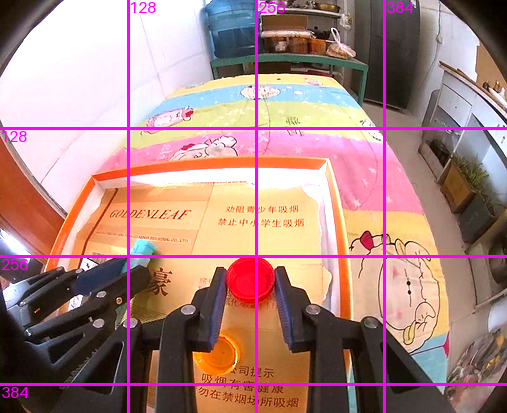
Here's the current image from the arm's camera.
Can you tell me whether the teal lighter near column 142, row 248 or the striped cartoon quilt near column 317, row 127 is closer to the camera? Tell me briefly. That's the teal lighter.
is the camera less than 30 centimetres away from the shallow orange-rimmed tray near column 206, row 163 Yes.
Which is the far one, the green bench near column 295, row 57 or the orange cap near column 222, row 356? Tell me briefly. Probably the green bench.
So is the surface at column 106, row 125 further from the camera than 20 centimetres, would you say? Yes.
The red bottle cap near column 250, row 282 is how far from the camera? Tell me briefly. I'd say 11.9 centimetres.
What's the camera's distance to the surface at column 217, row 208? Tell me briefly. The depth is 17.8 centimetres.
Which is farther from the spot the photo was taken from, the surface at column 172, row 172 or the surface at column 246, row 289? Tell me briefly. That would be the surface at column 172, row 172.
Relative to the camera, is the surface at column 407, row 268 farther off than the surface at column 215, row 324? Yes.
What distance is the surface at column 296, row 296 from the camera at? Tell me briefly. Roughly 9.1 centimetres.
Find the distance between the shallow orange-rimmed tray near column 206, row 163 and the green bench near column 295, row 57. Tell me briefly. The distance is about 93.3 centimetres.
